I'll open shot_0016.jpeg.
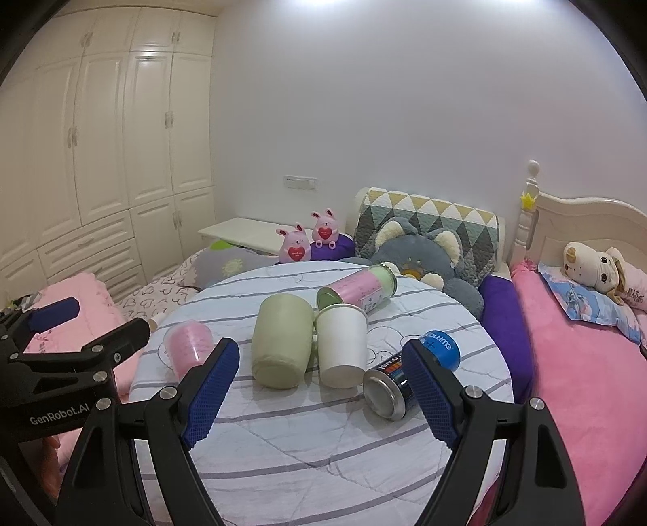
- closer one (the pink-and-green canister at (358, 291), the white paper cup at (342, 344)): white paper cup
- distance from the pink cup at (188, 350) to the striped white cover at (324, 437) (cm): 17.3
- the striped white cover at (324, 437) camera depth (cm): 21.3
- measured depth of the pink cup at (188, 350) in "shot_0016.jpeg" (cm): 24.5
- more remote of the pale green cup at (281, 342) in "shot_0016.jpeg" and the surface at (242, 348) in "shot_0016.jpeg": surface at (242, 348) in "shot_0016.jpeg"
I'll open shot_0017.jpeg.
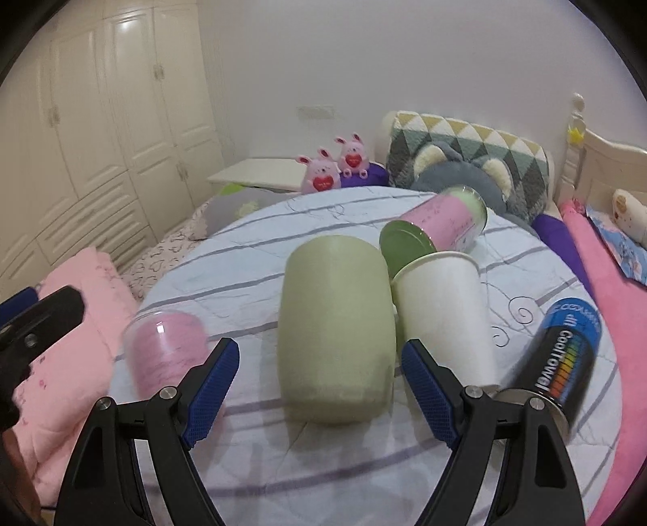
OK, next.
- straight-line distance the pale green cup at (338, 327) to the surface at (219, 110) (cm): 192.1
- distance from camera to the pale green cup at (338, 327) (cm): 12.0
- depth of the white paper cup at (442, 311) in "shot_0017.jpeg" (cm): 13.0
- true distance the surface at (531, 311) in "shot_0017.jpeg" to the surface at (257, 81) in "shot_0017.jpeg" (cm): 163.4
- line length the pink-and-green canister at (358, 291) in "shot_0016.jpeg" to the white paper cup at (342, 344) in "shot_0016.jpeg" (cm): 11.4
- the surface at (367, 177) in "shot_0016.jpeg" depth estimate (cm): 120.1
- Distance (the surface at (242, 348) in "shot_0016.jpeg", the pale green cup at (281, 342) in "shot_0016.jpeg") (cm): 9.7
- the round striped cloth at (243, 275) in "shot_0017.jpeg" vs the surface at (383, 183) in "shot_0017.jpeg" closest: round striped cloth at (243, 275) in "shot_0017.jpeg"
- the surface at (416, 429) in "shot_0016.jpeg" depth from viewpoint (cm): 21.3
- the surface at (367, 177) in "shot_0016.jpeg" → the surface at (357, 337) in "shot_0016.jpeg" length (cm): 111.2
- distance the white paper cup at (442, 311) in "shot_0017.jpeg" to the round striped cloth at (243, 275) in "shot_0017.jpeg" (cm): 19.4
